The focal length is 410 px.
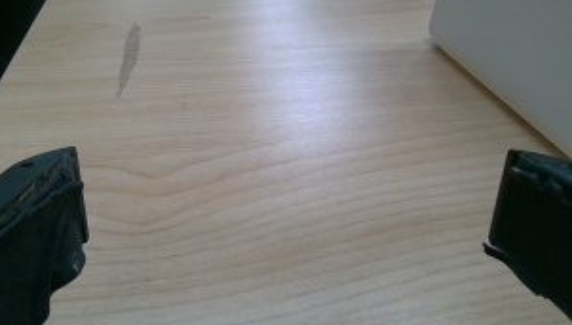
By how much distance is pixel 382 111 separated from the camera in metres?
0.216

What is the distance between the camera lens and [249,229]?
0.509ft

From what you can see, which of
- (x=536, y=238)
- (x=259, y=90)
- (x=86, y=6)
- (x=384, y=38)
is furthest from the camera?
(x=86, y=6)

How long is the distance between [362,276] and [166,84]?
15.0 centimetres

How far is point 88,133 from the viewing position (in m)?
0.192

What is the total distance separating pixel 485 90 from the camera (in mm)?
235

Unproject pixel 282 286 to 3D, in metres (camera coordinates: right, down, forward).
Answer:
(-0.002, 0.041, 0.139)

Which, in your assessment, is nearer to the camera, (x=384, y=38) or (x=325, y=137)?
(x=325, y=137)

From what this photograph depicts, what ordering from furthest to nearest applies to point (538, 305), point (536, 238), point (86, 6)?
point (86, 6) > point (538, 305) > point (536, 238)

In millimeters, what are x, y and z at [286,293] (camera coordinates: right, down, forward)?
(0, 43, 136)

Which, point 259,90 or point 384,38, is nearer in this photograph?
point 259,90

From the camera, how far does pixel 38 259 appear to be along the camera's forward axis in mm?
70

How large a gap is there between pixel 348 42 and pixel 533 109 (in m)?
0.114

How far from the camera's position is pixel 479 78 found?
0.756 feet

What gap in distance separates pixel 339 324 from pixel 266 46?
0.605ft

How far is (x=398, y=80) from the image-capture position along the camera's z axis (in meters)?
0.239

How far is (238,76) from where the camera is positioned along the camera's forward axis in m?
0.235

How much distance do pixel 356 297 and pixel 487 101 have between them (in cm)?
14.3

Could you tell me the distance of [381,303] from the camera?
0.137 meters

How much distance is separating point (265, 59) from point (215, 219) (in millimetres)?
127

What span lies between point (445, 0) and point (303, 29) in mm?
89

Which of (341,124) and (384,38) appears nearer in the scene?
(341,124)

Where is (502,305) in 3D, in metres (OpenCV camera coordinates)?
(0.069, 0.045, 0.139)
